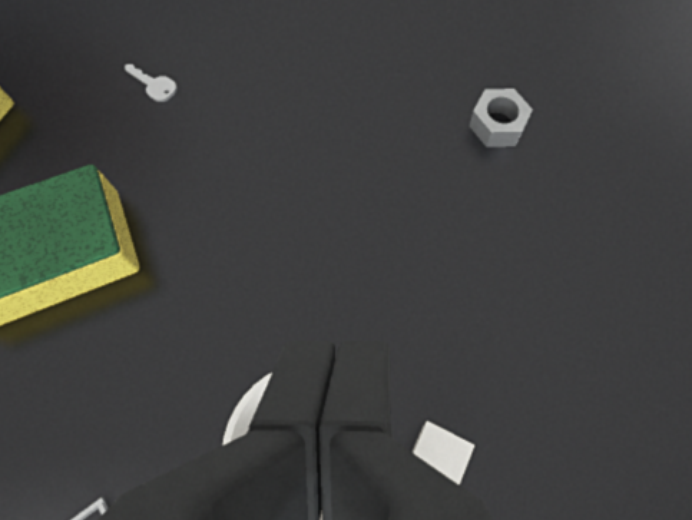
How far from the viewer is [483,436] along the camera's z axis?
348 mm

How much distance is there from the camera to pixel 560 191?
0.404m

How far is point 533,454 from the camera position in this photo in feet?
1.125

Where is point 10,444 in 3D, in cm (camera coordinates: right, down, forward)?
(-19.5, 10.7, 36.1)

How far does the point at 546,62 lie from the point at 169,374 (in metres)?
0.368

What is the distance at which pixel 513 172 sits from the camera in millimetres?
411

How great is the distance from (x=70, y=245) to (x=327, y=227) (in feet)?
0.524

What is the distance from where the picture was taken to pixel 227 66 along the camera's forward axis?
45.6 cm

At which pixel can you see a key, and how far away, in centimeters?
[155,85], 44.8 centimeters

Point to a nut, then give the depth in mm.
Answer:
[503, 106], 422 mm

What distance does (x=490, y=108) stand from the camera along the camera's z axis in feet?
1.386

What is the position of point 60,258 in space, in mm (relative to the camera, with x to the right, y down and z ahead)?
(-171, -2, 360)

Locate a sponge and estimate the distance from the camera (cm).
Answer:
(27, 249), 36.3 cm

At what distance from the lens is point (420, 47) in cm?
45.6

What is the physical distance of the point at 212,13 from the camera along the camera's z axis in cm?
47.7

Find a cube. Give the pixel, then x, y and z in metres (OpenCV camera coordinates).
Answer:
[443,450], at (0.055, 0.104, 0.319)
